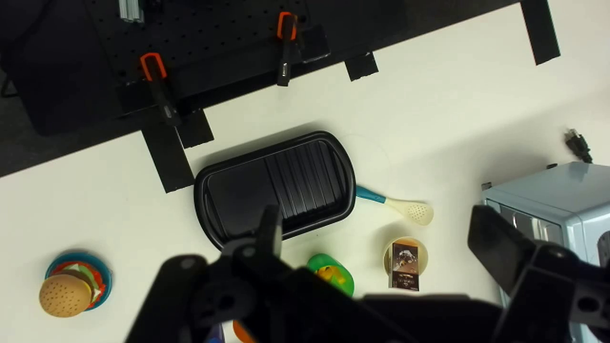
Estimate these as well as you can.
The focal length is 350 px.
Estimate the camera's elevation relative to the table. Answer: ~58.5 cm.
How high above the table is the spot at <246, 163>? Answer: ~1.6 cm.
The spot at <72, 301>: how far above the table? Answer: ~6.0 cm.
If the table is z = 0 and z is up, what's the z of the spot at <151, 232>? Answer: ~0.0 cm.
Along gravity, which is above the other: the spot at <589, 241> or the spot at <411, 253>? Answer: The spot at <589, 241>.
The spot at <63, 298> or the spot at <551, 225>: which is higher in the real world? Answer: The spot at <551, 225>.
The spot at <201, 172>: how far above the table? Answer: ~2.4 cm.
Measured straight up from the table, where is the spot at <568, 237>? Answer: ~20.9 cm.
